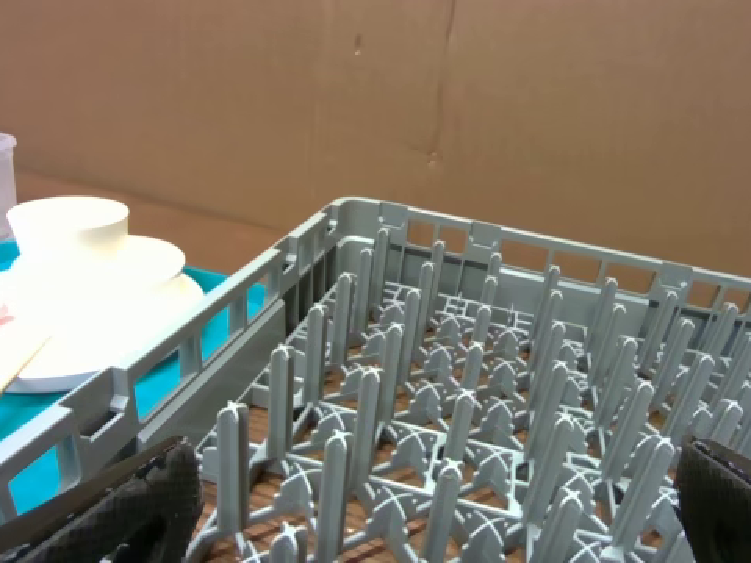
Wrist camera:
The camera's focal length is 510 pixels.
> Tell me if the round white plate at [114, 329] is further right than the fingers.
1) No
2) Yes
1
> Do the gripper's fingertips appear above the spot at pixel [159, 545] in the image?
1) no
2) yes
2
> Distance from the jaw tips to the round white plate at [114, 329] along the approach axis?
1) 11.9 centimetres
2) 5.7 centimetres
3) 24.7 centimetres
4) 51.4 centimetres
3
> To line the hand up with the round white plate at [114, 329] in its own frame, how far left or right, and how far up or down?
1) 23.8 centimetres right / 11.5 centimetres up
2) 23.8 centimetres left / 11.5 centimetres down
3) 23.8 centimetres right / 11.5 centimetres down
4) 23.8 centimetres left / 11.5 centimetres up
2
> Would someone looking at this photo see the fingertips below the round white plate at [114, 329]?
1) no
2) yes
2
